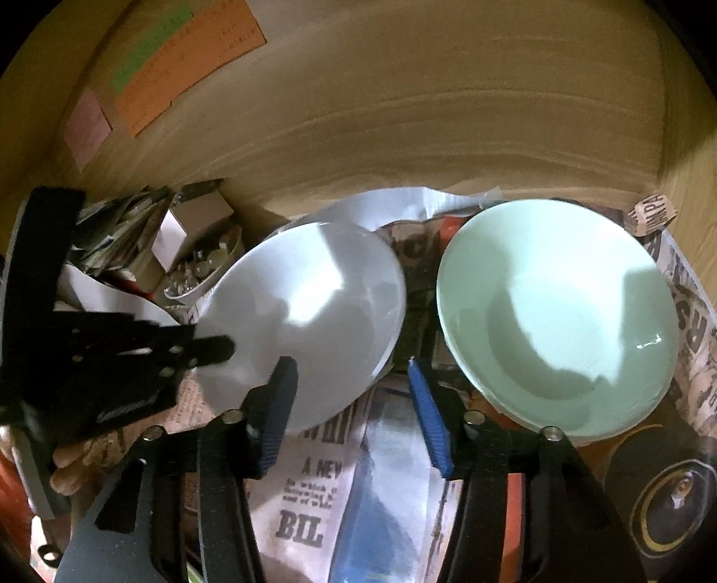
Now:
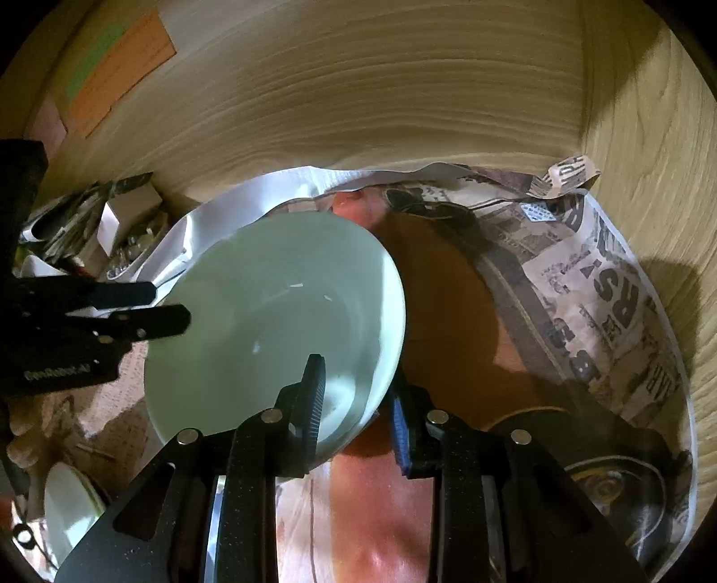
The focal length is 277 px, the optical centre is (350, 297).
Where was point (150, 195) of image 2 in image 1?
[220, 204]
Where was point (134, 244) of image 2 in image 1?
[203, 260]
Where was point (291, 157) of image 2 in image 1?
[401, 175]
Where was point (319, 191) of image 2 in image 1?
[428, 214]
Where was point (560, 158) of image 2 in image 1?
[643, 195]
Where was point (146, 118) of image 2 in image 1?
[220, 117]
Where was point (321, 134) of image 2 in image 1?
[438, 154]
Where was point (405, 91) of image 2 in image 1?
[526, 121]
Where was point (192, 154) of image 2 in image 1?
[277, 161]
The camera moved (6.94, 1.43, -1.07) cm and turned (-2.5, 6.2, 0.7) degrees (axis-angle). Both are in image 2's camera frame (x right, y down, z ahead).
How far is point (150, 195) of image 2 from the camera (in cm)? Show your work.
Same point in image 1: (220, 204)
Lens distortion: too large to triangulate
Estimated depth ≈ 24.1 cm
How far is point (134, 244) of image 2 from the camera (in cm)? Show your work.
Same point in image 1: (203, 260)
Lens distortion: too large to triangulate
Estimated depth ≈ 22.9 cm
